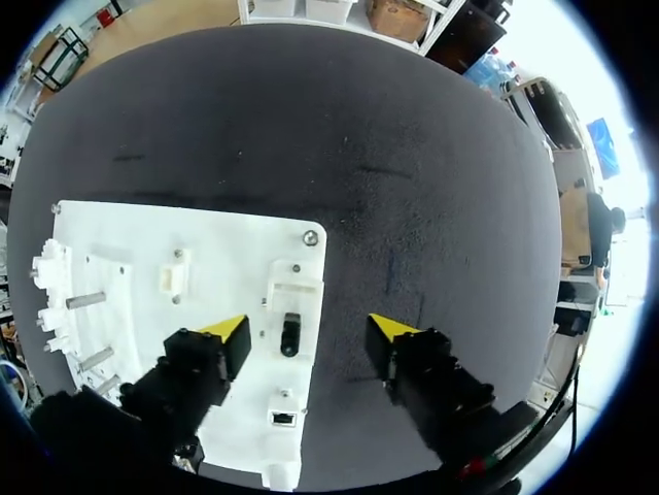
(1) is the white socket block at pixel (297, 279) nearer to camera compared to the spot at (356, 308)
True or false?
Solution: true
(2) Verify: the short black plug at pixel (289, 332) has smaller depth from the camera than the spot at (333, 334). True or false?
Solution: true
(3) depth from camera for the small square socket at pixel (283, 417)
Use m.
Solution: 0.108 m
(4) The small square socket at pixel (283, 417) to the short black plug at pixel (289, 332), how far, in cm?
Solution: 7.6 cm
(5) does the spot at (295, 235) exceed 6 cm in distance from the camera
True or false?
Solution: true
